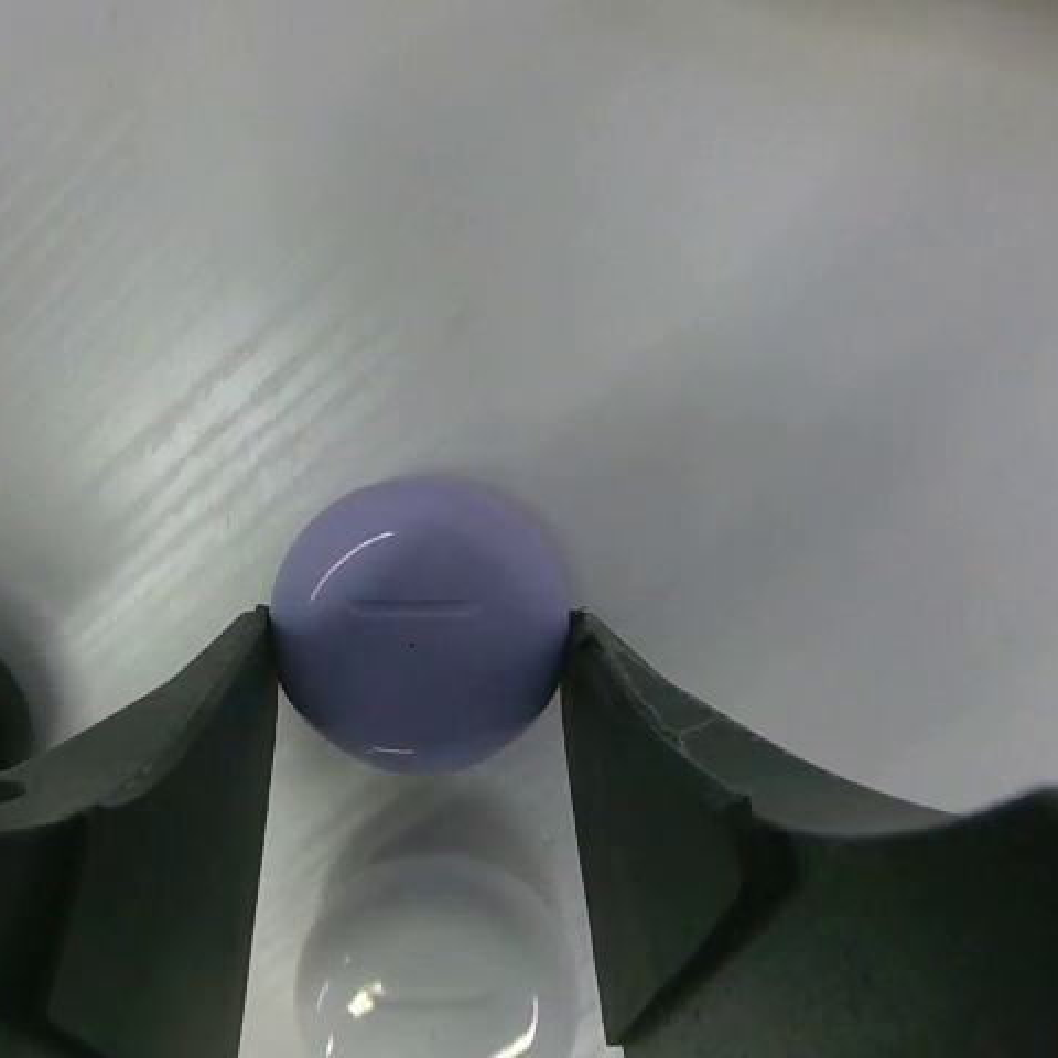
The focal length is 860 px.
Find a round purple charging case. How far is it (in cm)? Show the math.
Location: (422, 600)
Endpoints: (274, 625), (567, 625)
Span in the image = 567 − 274 = 293 px
Actual span ≈ 4.6 cm
Distance = focal length × actual span ÷ span in the image = 860 × 4.6 ÷ 293 = 13.5 cm
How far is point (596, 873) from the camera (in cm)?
11.2
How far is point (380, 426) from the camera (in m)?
0.150
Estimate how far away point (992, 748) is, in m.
0.151
